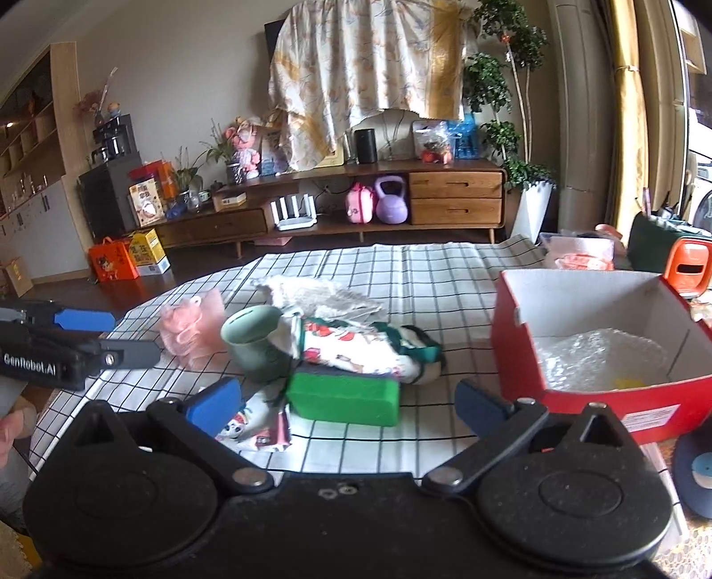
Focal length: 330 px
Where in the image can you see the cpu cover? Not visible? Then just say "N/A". N/A
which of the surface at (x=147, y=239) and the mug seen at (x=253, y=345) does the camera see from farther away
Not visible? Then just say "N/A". surface at (x=147, y=239)
